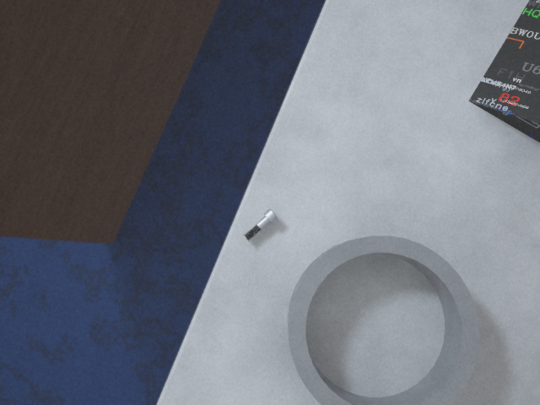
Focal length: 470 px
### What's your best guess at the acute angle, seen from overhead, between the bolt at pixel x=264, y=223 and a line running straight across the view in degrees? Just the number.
41

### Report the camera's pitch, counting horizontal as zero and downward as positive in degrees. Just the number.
83

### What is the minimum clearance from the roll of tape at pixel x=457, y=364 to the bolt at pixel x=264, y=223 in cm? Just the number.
2.9

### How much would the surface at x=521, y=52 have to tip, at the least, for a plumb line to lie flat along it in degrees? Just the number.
63

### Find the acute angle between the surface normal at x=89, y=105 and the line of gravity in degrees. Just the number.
90

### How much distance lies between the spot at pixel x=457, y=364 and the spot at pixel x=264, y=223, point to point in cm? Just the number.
11.8

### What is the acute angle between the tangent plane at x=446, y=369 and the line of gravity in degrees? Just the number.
0

